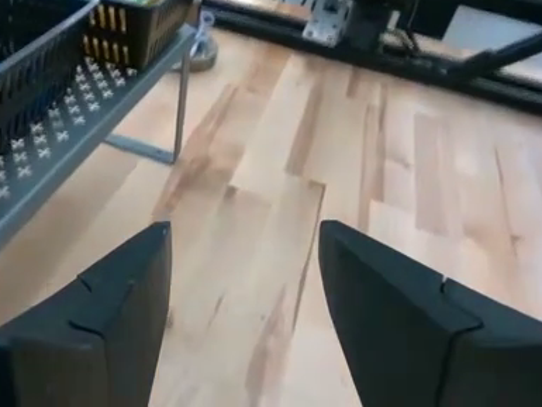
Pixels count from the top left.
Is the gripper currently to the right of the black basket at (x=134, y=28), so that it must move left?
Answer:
yes
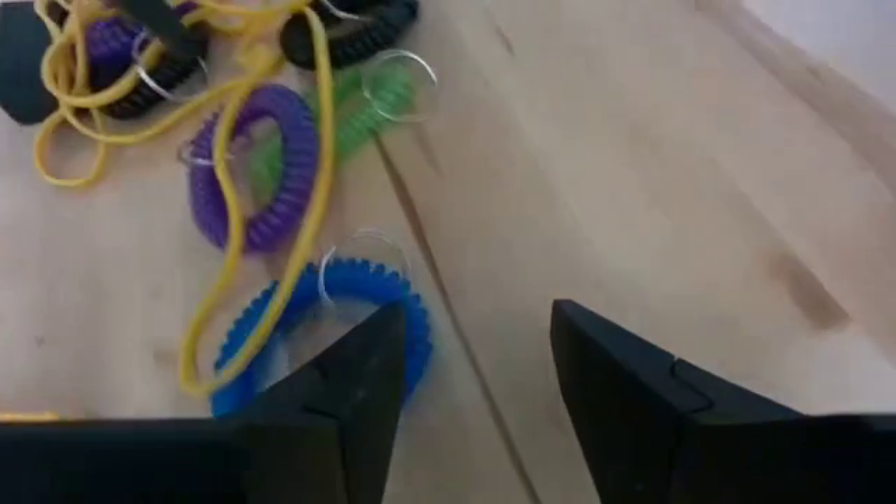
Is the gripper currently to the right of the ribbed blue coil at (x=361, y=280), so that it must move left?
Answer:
yes
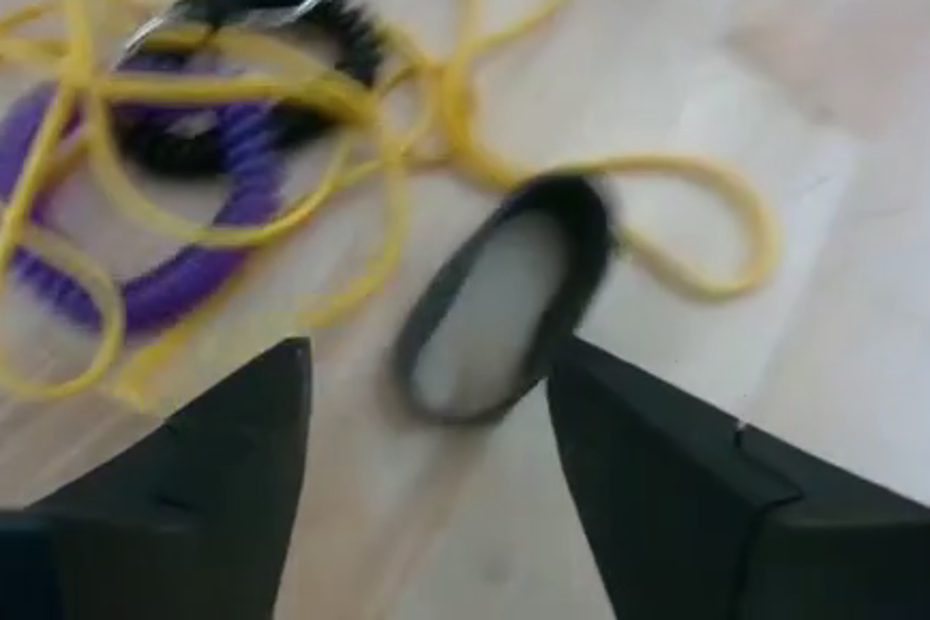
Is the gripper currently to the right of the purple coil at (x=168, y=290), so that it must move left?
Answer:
yes
